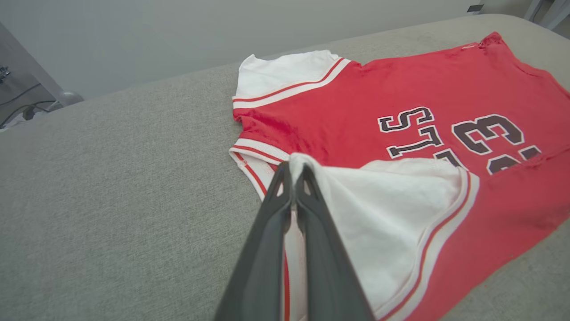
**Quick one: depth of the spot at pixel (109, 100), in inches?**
Roughly 11.3 inches

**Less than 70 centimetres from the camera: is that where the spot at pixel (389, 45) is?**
Yes

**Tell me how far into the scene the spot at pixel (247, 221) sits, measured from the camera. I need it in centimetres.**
Roughly 17.7 centimetres

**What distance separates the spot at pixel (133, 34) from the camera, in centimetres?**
Roughly 43.4 centimetres

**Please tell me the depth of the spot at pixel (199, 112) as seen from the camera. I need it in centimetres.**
Roughly 25.3 centimetres

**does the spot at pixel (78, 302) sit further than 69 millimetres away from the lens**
Yes

